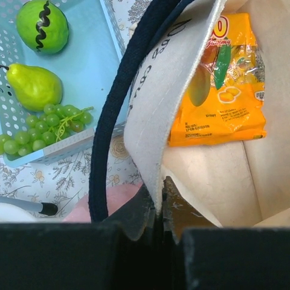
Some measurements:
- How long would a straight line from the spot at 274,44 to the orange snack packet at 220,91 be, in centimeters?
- 9.3 cm
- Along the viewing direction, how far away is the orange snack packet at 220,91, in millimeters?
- 325 mm
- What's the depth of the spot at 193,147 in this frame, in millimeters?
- 361 mm
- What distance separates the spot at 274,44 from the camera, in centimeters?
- 32.1 cm
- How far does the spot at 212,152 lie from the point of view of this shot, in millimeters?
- 359 mm
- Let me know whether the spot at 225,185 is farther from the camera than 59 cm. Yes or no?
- No
